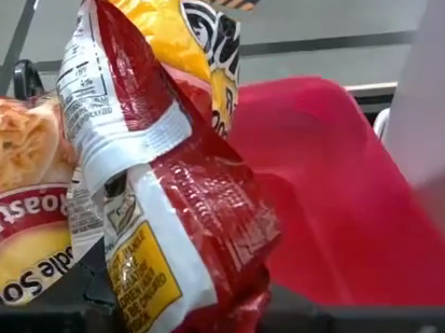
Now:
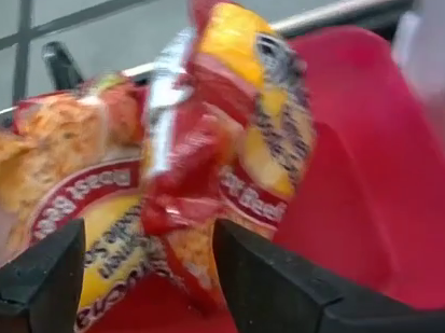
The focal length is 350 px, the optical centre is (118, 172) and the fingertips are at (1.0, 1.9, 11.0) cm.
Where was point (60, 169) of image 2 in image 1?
out of view
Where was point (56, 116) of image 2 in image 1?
out of view
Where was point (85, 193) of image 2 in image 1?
[19, 217]
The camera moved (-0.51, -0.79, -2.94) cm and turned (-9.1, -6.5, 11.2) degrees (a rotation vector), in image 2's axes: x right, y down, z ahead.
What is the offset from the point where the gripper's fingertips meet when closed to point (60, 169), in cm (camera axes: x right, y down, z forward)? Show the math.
Match in image 1: out of view, so can't triangulate
Depth by eye ≈ 14.7 cm
Right of the camera = (x − centre x) × depth / focal length = (60 − 118) × 14.7 / 350 = -2.4 cm
Down from the camera = (y − centre y) × depth / focal length = (169 − 172) × 14.7 / 350 = -0.1 cm
From the fingertips = (right, down, depth) − fingertips = (-2.4, -0.1, 14.7) − (1.0, 1.9, 11.0) = (-3.4, -2.0, 3.7) cm
Would the fingertips close on that exact spot? no
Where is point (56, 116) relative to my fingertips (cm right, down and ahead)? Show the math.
Match in image 1: out of view, so can't triangulate
Depth by eye ≈ 15.5 cm
Right of the camera = (x − centre x) × depth / focal length = (56 − 118) × 15.5 / 350 = -2.7 cm
Down from the camera = (y − centre y) × depth / focal length = (116 − 172) × 15.5 / 350 = -2.5 cm
From the fingertips = (right, down, depth) − fingertips = (-2.7, -2.5, 15.5) − (1.0, 1.9, 11.0) = (-3.7, -4.4, 4.5) cm
Would the fingertips close on that exact spot? no
